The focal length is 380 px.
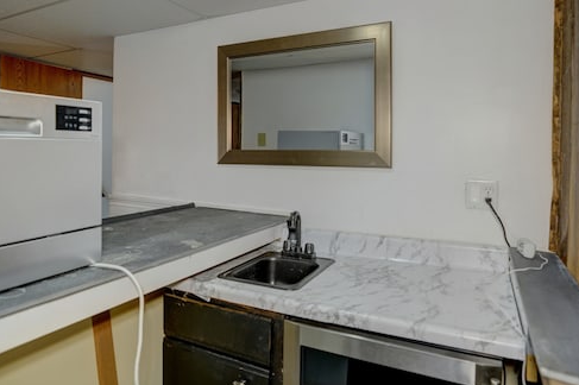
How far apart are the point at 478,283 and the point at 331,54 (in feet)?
3.77

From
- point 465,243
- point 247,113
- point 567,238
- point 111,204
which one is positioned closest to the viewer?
point 567,238

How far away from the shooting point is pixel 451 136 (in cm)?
156

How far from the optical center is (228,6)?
187cm

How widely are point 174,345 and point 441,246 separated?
3.63 feet

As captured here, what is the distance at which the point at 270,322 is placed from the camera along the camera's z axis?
1.23 meters

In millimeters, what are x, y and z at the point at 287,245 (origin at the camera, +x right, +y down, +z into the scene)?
(-12, 237, 1725)

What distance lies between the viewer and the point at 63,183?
87 cm

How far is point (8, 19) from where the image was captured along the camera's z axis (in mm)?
2034

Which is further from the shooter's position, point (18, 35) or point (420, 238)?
point (18, 35)

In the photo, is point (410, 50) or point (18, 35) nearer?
point (410, 50)

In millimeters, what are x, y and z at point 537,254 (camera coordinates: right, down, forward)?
(907, 228, 1422)

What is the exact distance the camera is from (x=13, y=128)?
0.77 meters

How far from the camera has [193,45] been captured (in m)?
2.12

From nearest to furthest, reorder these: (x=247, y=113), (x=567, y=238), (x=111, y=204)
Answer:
(x=567, y=238), (x=247, y=113), (x=111, y=204)

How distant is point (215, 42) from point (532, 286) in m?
1.80

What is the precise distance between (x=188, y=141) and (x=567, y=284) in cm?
180

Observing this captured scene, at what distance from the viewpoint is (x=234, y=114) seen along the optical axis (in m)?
2.01

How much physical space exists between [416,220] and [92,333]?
1.28 m

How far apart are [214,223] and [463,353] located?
1071 millimetres

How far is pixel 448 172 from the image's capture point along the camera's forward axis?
5.15 feet

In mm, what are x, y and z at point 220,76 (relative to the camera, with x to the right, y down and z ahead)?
(-365, -613, 2012)
